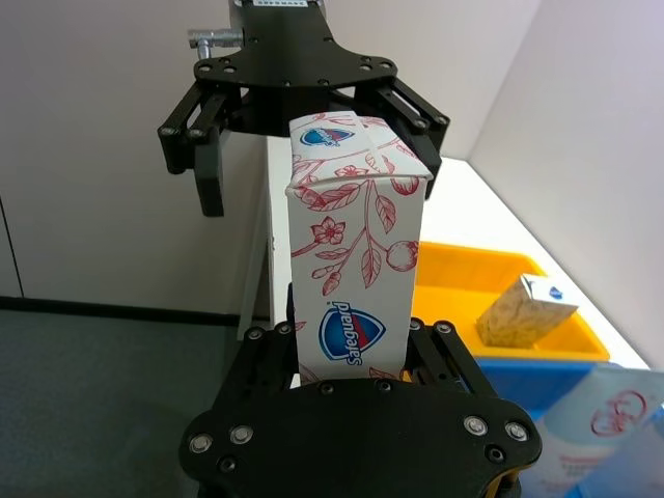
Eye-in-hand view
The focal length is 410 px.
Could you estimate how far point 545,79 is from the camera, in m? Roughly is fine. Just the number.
0.78

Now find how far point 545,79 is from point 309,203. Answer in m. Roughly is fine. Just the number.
0.85

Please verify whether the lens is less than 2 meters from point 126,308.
yes

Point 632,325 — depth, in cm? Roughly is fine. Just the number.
58

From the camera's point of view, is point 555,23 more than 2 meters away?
no

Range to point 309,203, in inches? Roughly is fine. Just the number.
4

